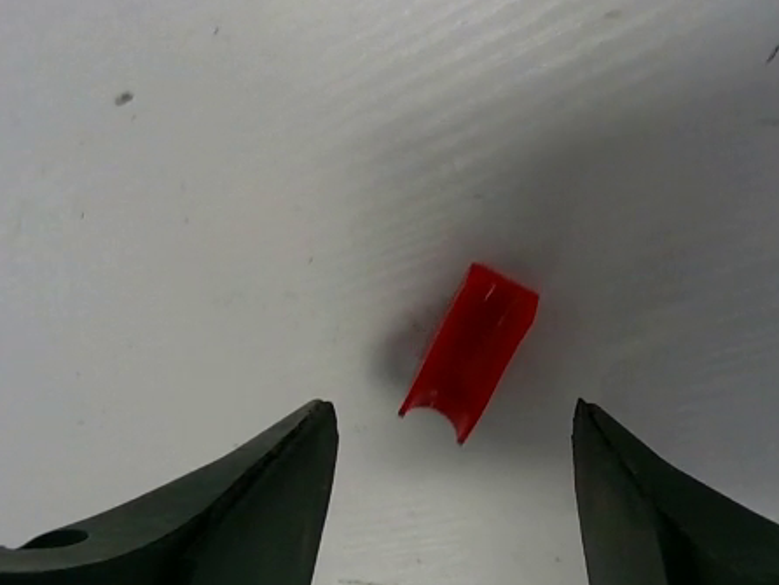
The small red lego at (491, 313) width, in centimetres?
1.6 cm.
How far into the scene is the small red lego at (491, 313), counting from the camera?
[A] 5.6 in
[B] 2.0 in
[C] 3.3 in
A
